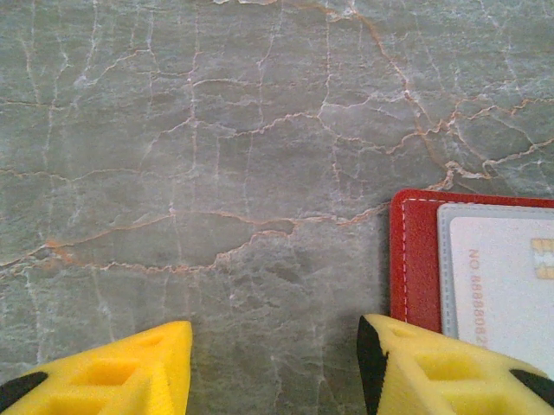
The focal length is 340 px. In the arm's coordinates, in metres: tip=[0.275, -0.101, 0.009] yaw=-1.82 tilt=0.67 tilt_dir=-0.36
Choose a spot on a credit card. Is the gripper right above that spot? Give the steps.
Credit card: at (498, 277)
Spot straight below the gripper: (276, 332)
Gap right in the picture ≈ 0.061 m
Gap up in the picture ≈ 0.015 m
Picture right, in the arm's axes = (cos(yaw), sin(yaw)) = (cos(-1.82), sin(-1.82)) = (-0.247, -0.969)
Picture up, in the arm's axes = (-sin(yaw), cos(yaw)) = (0.969, -0.247)
Move = gap right · picture right + gap up · picture up = 0.061 · (-0.247, -0.969) + 0.015 · (0.969, -0.247) = (-0.001, -0.063) m
Goal = tip + move = (0.275, -0.101) + (-0.001, -0.063) = (0.274, -0.164) m
Length of the move = √((-0.001)² + (-0.063)²) = 0.063 m
Lined up (within 0.02 m)? 0.063 ≥ 0.02, so no
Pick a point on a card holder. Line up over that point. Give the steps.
Card holder: at (414, 259)
Spot straight below the gripper: (276, 332)
Gap right in the picture ≈ 0.039 m
Gap up in the picture ≈ 0.019 m
Picture right, in the arm's axes = (cos(yaw), sin(yaw)) = (cos(-1.82), sin(-1.82)) = (-0.247, -0.969)
Picture up, in the arm's axes = (-sin(yaw), cos(yaw)) = (0.969, -0.247)
Move = gap right · picture right + gap up · picture up = 0.039 · (-0.247, -0.969) + 0.019 · (0.969, -0.247) = (0.009, -0.042) m
Goal = tip + move = (0.275, -0.101) + (0.009, -0.042) = (0.284, -0.143) m
Length of the move = √(0.009² + (-0.042)²) = 0.043 m
Lined up to begin with (within 0.02 m)? 0.043 ≥ 0.02, so no
